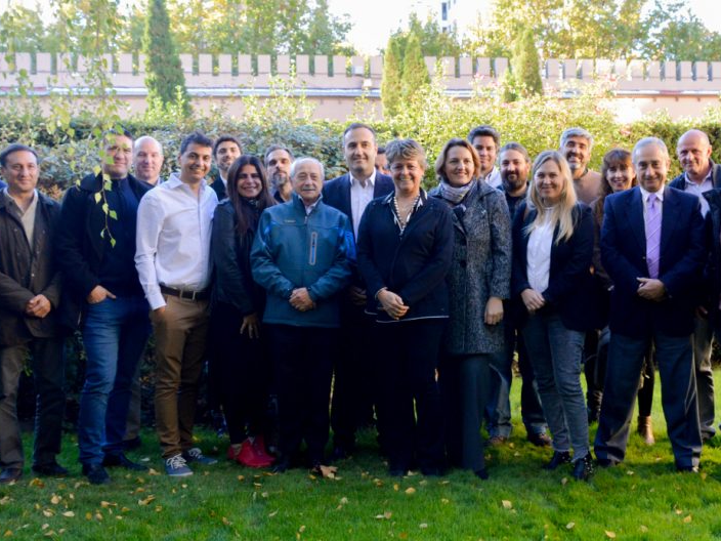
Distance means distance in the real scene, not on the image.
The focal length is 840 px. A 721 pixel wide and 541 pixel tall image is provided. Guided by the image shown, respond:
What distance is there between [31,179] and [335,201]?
2088mm

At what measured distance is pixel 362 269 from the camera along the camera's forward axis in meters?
5.59

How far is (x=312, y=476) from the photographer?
5.67 meters

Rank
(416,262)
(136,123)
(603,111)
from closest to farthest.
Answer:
(416,262), (136,123), (603,111)

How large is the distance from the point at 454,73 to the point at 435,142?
1024 inches

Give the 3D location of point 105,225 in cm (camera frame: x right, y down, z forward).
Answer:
(-167, -29, 560)

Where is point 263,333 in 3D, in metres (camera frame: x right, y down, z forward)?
(-0.69, 0.45, 6.06)

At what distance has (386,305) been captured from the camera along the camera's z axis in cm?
538

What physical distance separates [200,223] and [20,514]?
7.15ft

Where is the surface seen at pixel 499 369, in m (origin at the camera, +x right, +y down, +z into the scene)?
(1.05, 0.75, 6.28)

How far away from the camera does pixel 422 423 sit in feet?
18.6

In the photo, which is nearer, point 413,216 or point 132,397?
point 413,216

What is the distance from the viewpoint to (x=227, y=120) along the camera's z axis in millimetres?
9882

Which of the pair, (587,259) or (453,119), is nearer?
(587,259)

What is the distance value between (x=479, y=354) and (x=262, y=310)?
1.57 meters

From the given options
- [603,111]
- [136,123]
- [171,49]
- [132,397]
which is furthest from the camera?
[171,49]

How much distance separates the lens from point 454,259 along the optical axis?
5.68m

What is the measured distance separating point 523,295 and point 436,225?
2.54ft

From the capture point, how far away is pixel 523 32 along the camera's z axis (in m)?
33.8

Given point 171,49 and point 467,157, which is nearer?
point 467,157

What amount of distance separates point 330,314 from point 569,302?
1611 mm

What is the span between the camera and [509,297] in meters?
5.66

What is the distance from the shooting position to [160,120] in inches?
478
